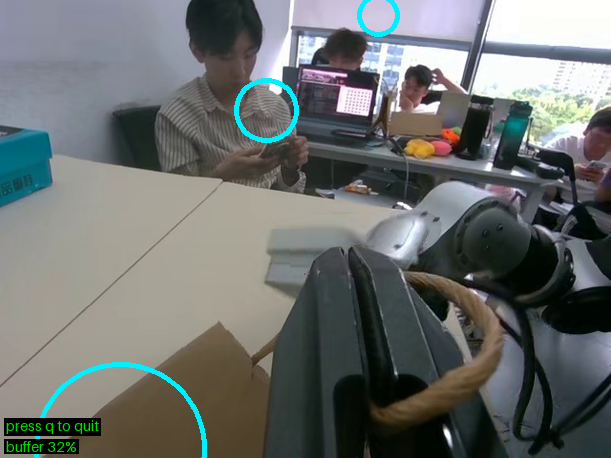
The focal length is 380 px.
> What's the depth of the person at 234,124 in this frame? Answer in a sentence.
Measured from the camera, the person at 234,124 is 1.169 m away.
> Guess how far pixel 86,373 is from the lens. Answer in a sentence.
Relative to the camera, pixel 86,373 sits at a depth of 0.331 m.
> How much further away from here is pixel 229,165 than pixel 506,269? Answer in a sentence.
Pixel 229,165 is farther from the camera than pixel 506,269 by 0.804 m.
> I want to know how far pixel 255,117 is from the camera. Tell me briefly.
The picture puts pixel 255,117 at a depth of 1.214 m.
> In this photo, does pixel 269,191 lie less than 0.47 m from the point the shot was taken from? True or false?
False
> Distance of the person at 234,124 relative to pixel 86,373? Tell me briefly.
From pixel 86,373 to the person at 234,124 it is 0.958 m.
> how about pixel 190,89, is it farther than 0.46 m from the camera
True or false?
True
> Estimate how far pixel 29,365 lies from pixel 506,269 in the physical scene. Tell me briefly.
distance from pixel 506,269 to pixel 29,365 is roughly 0.410 m
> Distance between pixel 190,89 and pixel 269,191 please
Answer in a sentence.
In the real scene, pixel 190,89 and pixel 269,191 are separated by 0.550 m, point to point.
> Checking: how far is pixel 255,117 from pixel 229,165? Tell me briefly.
Pixel 255,117 and pixel 229,165 are 0.234 m apart.
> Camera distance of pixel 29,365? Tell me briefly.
The camera is separated from pixel 29,365 by 0.333 m.
